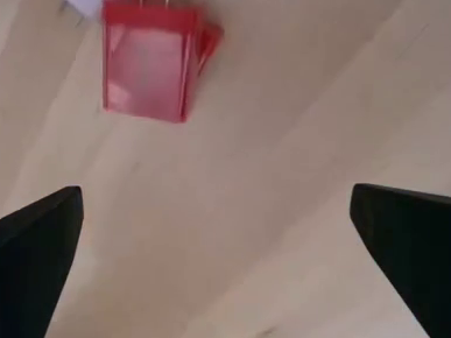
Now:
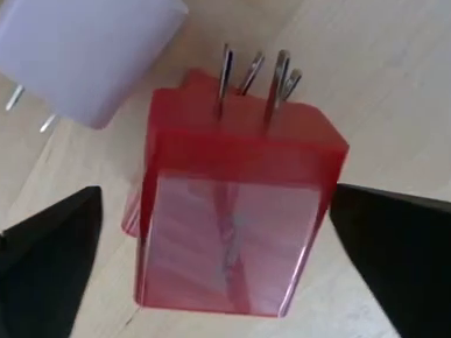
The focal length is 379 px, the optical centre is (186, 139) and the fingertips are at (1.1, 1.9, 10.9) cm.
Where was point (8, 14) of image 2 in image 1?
out of view
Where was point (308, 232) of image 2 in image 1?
[179, 58]
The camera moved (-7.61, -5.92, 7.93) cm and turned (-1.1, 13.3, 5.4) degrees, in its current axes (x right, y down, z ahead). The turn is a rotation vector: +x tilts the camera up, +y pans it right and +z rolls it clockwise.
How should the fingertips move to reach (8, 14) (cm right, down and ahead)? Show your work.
In image 1: out of view, so can't triangulate
Estimated depth ≈ 9.5 cm
Right of the camera = (x - centre x) × depth / focal length = (8 - 186) × 9.5 / 379 = -4.5 cm
Down from the camera = (y - centre y) × depth / focal length = (14 - 139) × 9.5 / 379 = -3.1 cm
Offset = (right, down, depth) - fingertips = (-4.5, -3.1, 9.5) - (1.1, 1.9, 10.9) = (-5.6, -5.0, -1.4) cm
If I closed now, would that point be between the fingertips? no
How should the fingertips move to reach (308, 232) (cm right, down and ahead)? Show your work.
In image 1: (179, 58)
Lens distortion: small
Without the rotation = (179, 58) rotated by (1.1, -13.3, -5.4) degrees = (80, 53)
Shift in x = 80 - 308 = -228 px
Pixels from centre = 80 - 186 = -106 px
Depth = (focal length × move right - pixels from centre × move ahead) / shift = (379 × (-7.61) - (-106) × 7.93) / (-228) = (-2884.19 - (-840.58)) / (-228) = -2043.61 / (-228) = 9.0 cm
Right of the camera = (x - centre x) × depth / focal length = (308 - 186) × 9.0 / 379 = 2.9 cm
Down from the camera = (y - centre y) × depth / focal length = (232 - 139) × 9.0 / 379 = 2.2 cm
Offset = (right, down, depth) - fingertips = (2.9, 2.2, 9.0) - (1.1, 1.9, 10.9) = (1.8, 0.3, -1.9) cm
If I closed now, would that point be between the fingertips? yes
